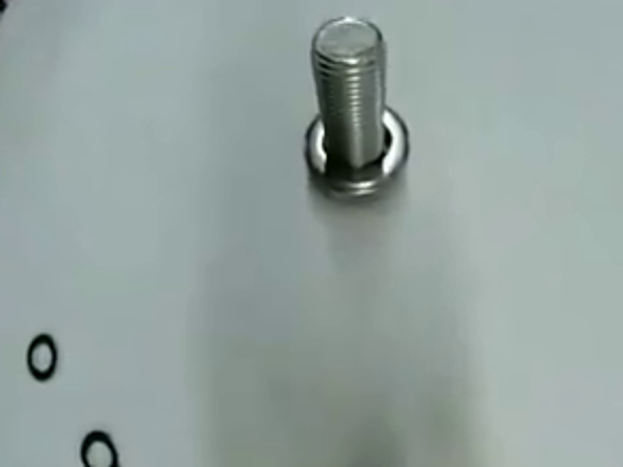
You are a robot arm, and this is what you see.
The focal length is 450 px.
From where this photo was taken, how far away is the spot at (350, 295)? Reply in plain English. -> The camera is 15.0 cm from the spot at (350, 295).
From where this photo was taken, how far away is the spot at (284, 210)? Reply in plain English. -> The camera is 16.5 cm from the spot at (284, 210).
From where this photo was taken, how far away is the spot at (205, 28)? Reply in plain English. -> The camera is 20.9 cm from the spot at (205, 28).
From where this photo was taken, how far away is the spot at (432, 250)? Reply in plain English. -> The camera is 15.2 cm from the spot at (432, 250).
From where this photo was taken, how far away is the spot at (500, 180)? Reply in plain English. -> The camera is 15.9 cm from the spot at (500, 180).
